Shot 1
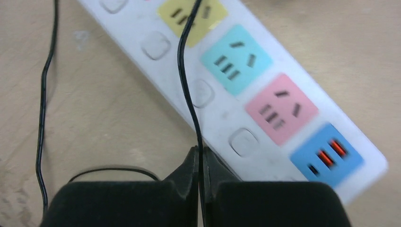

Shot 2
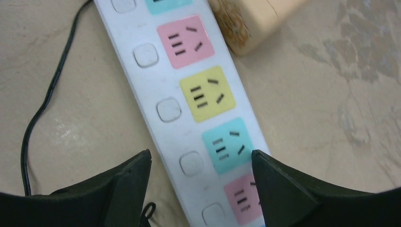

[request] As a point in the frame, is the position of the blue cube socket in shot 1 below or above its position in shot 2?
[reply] Above
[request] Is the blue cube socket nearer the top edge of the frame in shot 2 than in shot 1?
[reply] No
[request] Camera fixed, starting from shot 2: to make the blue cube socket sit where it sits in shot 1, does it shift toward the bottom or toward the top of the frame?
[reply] Toward the top
